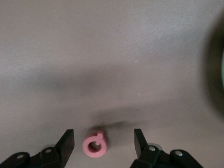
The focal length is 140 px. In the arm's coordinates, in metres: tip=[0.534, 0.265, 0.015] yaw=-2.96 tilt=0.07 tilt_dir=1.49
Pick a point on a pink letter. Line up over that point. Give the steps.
Pink letter: pixel (94, 145)
Where the gripper would land: (105, 125)
Error right in the image ≈ -0.014 m
Error up in the image ≈ -0.027 m
Image right, in the arm's axes = (cos(yaw), sin(yaw)) = (cos(-2.96), sin(-2.96)) = (-0.984, -0.181)
Image up, in the arm's axes = (-sin(yaw), cos(yaw)) = (0.181, -0.984)
Move = error right * image right + error up * image up = -0.014 * (-0.984, -0.181) + (-0.027) * (0.181, -0.984) = (0.009, 0.029) m
Goal = tip + move = (0.534, 0.265) + (0.009, 0.029) = (0.543, 0.294) m
Length of the move = sqrt(0.009^2 + 0.029^2) = 0.030 m
Lined up already (within 0.02 m)? 0.030 >= 0.02, so no
